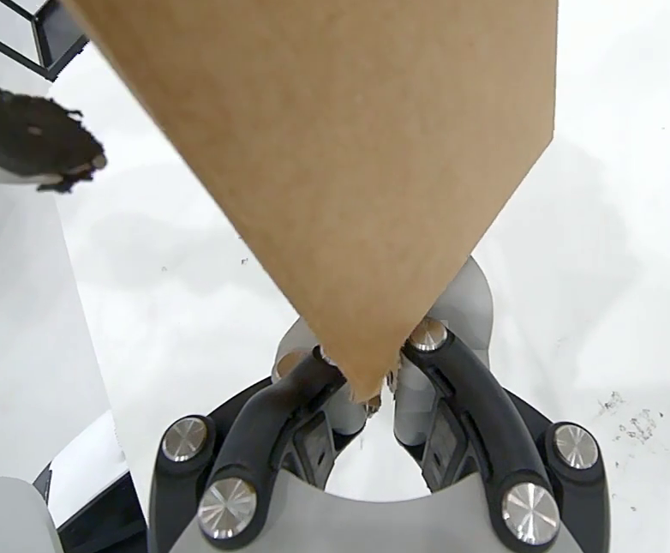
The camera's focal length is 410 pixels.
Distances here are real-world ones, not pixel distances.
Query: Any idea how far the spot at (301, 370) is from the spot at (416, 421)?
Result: 3.1cm
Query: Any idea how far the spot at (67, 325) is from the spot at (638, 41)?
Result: 163.8cm
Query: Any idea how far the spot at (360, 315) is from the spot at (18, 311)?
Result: 186.3cm
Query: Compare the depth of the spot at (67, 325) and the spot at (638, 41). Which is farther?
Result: I'd go with the spot at (67, 325).
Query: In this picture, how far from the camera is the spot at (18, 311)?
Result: Estimated at 158.2cm.
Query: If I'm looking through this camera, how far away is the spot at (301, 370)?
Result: Maybe 8.6cm.
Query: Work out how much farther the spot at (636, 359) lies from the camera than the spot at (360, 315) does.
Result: By about 9.6cm.
